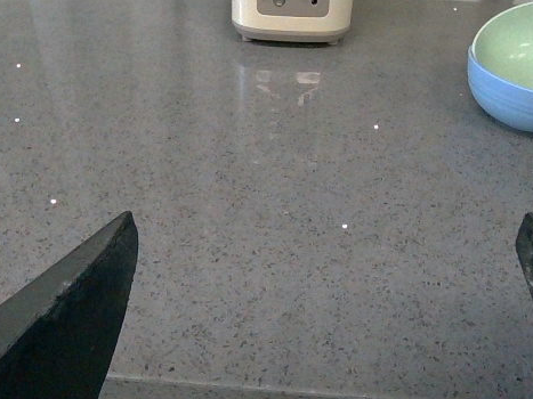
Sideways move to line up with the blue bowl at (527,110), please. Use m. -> The lateral offset of the blue bowl at (527,110) from the gripper fingertips is 0.199 meters right.
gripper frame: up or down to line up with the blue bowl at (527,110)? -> In the gripper's frame, the vertical direction toward the blue bowl at (527,110) is down.
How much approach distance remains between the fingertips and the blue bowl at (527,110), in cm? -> The approach-axis offset between the TCP and the blue bowl at (527,110) is 26.0 centimeters.
